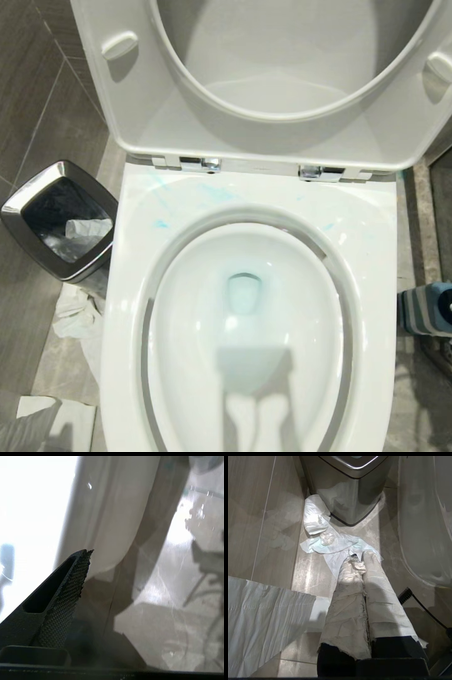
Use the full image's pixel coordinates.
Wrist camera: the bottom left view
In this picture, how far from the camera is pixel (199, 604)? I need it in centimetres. Its depth is about 54.5 centimetres.
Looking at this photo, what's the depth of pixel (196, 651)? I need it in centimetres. Pixel (196, 651) sits about 56.4 centimetres away.
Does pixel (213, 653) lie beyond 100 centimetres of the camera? No.
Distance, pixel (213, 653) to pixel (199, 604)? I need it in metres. My estimate is 0.151 metres.
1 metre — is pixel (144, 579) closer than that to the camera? Yes.
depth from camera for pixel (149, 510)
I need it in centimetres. Its depth is about 56.7 centimetres.
